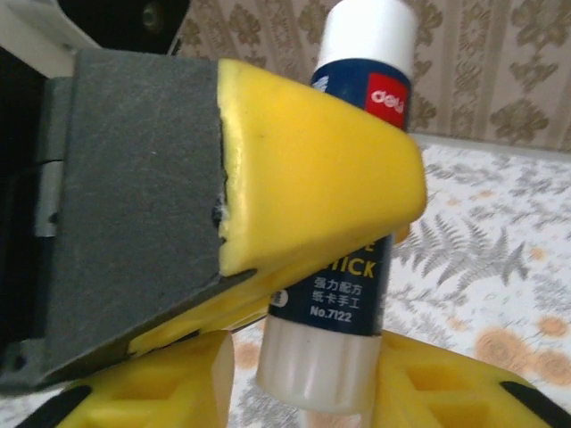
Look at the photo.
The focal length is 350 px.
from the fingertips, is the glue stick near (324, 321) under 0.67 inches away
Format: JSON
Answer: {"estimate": false}
